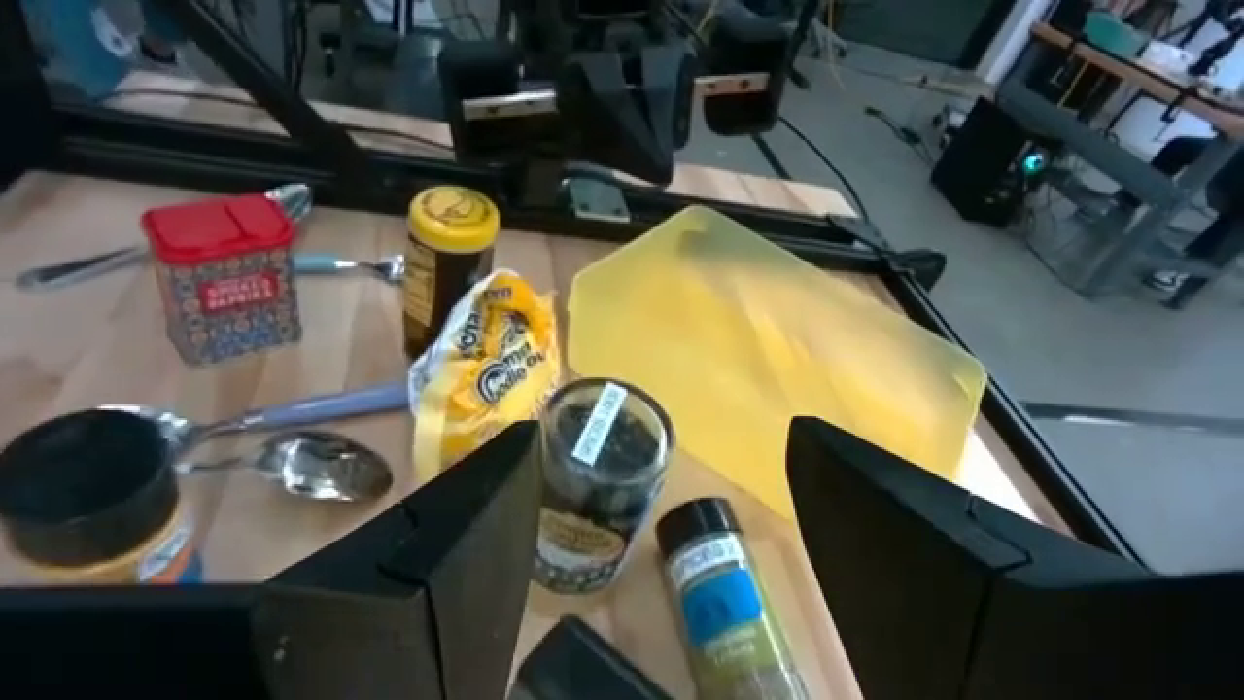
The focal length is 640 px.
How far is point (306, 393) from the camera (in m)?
0.36
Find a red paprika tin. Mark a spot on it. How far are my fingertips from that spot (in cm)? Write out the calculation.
Where the fingertips would meet: pixel (681, 456), depth ≈ 10.9 cm
Red paprika tin: pixel (222, 240), depth ≈ 32.4 cm
Forward = object depth - fingertip depth = 32.4 - 10.9 = 21.5 cm
Right of the fingertips ≈ -21.5 cm
Down from the fingertips ≈ -7.4 cm
Distance = √(forward² + right² + down²) = √(21.5² + (-21.5)² + (-7.4)²) = 31.3 cm
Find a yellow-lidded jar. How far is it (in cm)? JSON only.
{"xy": [455, 216], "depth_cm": 34.3}
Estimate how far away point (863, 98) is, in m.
4.33
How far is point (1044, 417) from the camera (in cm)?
209.2
